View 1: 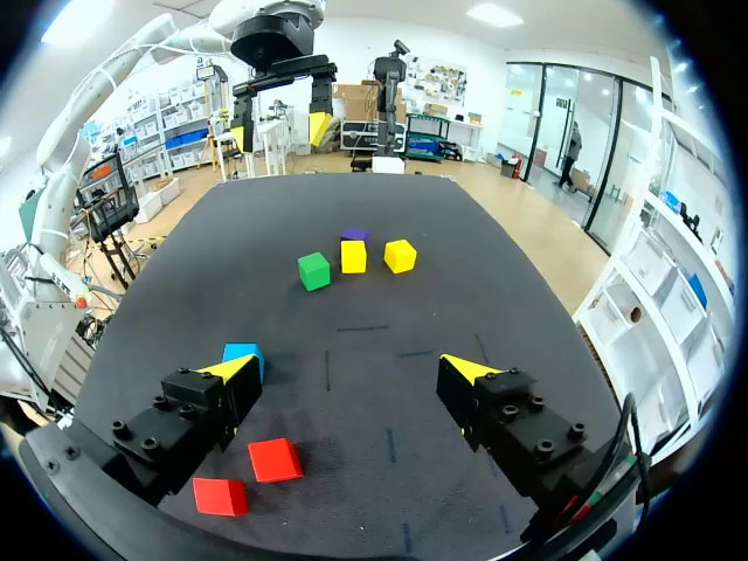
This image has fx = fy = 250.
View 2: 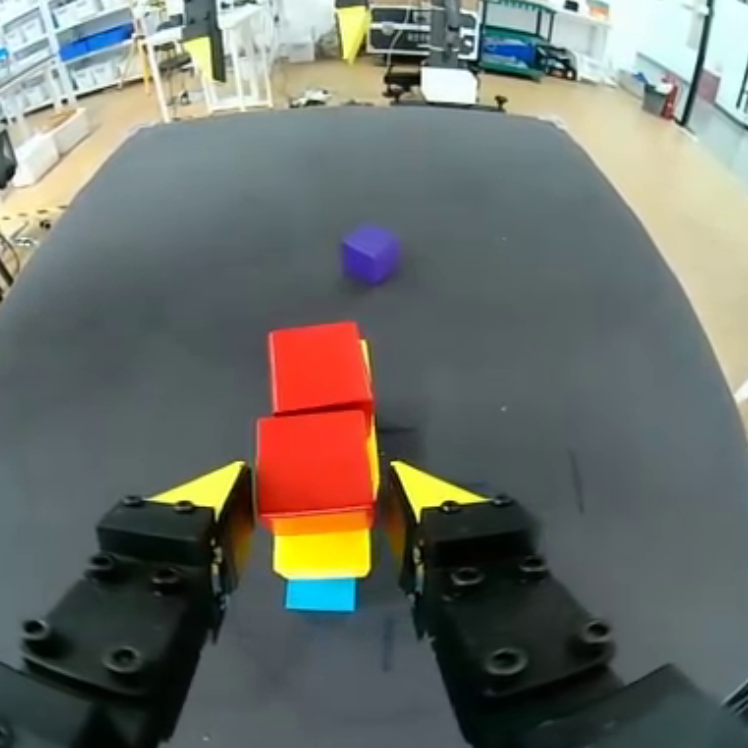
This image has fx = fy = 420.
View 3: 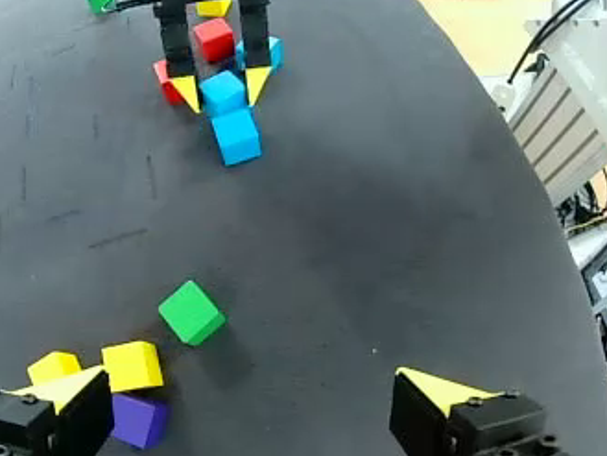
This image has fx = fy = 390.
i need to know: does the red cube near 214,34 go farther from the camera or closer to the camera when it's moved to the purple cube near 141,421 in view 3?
closer

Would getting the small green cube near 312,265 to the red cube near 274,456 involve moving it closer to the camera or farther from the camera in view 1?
closer

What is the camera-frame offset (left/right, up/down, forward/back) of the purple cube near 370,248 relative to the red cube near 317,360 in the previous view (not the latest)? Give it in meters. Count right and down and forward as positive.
(0.03, -0.06, 0.17)

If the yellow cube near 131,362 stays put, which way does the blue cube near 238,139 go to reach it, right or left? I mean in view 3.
left

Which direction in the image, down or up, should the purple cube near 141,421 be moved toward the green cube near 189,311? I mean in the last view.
up

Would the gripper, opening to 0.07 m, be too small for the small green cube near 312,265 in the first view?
No

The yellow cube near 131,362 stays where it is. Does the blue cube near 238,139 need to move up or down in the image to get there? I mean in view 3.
down

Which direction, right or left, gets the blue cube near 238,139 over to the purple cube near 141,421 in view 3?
left

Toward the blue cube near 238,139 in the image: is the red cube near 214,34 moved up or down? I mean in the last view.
down

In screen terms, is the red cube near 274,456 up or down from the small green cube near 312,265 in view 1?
down

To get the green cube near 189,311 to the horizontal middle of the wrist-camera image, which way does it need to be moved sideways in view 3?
right

